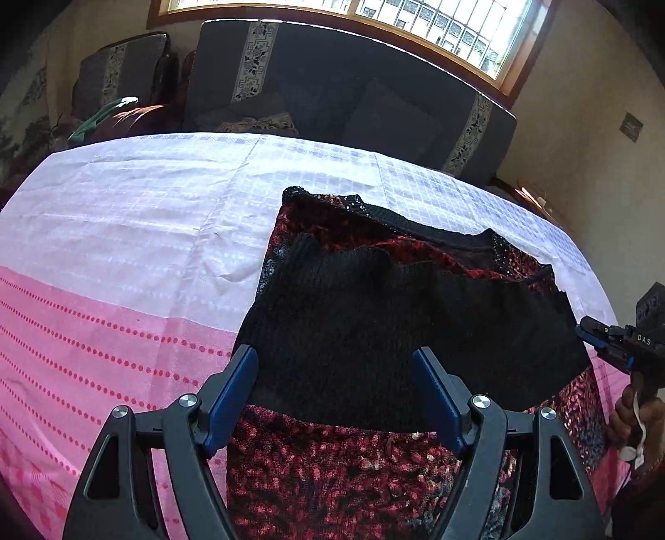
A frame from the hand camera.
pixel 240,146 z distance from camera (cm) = 26.5
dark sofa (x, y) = 341,96
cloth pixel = 125,233
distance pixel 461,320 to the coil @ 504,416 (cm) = not found
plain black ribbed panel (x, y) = 395,332
